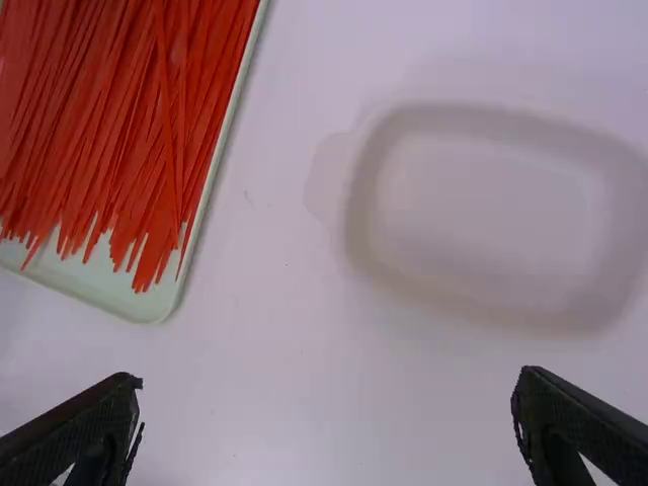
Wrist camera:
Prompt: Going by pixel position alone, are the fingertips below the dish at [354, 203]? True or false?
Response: True.

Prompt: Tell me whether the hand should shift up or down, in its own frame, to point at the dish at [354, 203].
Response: Down.

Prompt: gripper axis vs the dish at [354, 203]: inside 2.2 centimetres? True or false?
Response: False.

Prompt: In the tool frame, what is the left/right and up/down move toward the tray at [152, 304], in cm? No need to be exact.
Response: 15 centimetres left and 12 centimetres down.

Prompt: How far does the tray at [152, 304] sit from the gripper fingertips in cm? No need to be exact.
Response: 28 centimetres.

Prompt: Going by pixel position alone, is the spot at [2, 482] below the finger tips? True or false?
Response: True.

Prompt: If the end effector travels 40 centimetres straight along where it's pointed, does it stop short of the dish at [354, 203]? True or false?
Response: False.

